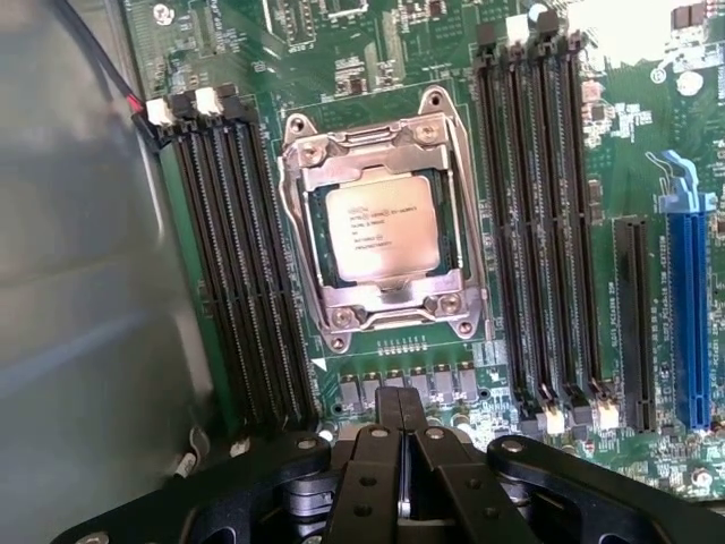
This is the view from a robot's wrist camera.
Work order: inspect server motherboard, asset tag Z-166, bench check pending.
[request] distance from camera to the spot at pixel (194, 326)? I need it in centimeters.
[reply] 20.5 centimeters
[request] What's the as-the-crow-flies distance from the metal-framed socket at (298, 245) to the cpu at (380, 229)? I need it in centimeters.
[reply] 3.5 centimeters
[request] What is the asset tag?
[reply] Z-166
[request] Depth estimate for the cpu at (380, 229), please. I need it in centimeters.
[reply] 17.9 centimeters
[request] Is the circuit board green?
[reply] Yes, the circuit board is green.
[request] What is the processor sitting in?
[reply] The processor is in a socket with a metal frame around it.
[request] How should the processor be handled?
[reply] Hold it by its edges and avoid touching the contacts underneath.
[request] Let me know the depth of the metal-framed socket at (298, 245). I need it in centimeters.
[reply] 18.8 centimeters
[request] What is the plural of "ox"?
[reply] Oxen
